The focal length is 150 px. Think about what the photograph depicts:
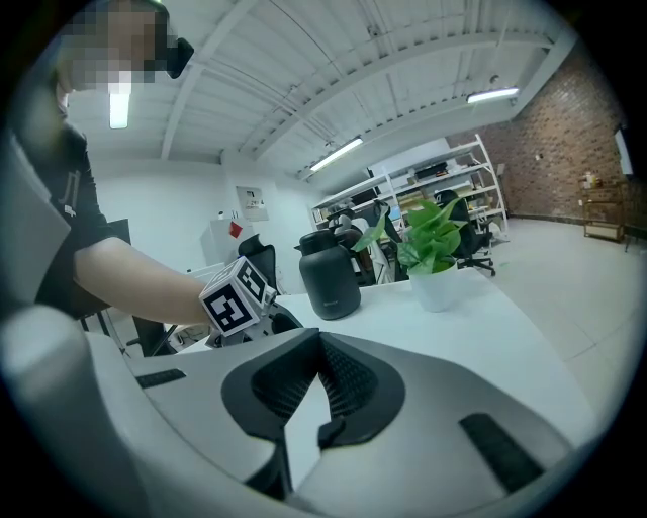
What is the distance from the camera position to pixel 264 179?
2.557 metres

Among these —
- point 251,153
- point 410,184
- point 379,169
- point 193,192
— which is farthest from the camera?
point 379,169

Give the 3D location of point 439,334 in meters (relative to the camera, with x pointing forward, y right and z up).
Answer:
(0.190, 0.186, -0.127)

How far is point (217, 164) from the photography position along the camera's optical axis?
1939mm

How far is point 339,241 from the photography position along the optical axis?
37.2 centimetres

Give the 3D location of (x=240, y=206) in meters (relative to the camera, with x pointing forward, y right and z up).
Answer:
(2.076, -1.231, 0.711)

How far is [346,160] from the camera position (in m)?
3.283

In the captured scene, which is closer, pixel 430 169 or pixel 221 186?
pixel 221 186

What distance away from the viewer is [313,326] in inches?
14.10

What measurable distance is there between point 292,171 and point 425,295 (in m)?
3.843

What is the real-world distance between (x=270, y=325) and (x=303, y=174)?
385.5cm

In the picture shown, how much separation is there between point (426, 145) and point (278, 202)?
3.588 meters

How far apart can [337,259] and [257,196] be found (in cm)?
250.4

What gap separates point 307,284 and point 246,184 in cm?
250.6

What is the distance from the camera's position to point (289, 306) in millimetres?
558

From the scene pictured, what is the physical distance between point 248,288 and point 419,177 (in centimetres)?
353.1

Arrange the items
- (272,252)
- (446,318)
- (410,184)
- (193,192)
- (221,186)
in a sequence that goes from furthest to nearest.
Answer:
(410,184)
(221,186)
(193,192)
(272,252)
(446,318)

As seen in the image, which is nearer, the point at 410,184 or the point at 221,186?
the point at 221,186

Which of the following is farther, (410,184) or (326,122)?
(410,184)

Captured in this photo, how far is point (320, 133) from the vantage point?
231.7 centimetres

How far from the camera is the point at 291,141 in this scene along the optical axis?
2340mm

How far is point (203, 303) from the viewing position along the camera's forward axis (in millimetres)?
169

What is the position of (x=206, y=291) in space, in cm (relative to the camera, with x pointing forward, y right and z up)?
(16.9, -15.1, -5.0)
